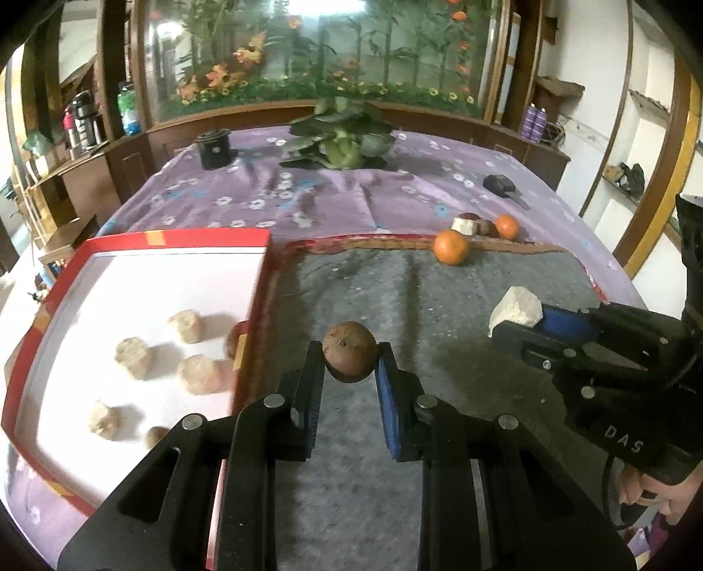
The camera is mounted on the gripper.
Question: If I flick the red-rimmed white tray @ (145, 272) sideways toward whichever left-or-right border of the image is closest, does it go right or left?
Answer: left

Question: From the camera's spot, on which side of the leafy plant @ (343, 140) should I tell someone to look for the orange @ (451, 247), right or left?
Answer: right

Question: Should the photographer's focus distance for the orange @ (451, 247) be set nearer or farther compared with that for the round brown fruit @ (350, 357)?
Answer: farther

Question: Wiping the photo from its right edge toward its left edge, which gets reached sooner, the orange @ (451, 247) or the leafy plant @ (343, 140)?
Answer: the orange

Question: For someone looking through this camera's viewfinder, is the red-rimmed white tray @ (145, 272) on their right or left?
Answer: left

